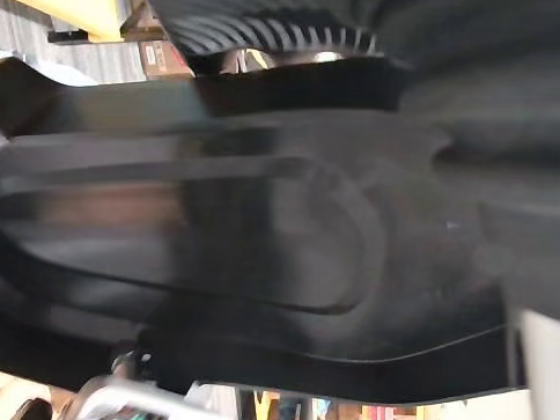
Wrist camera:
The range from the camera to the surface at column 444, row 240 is 3.0 inches.
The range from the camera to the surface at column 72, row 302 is 5.2 inches.
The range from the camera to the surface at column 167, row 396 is 5.6 inches.
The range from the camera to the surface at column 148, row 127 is 3.4 inches.
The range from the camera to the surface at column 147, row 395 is 5.5 inches.
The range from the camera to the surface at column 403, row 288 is 3.7 inches.
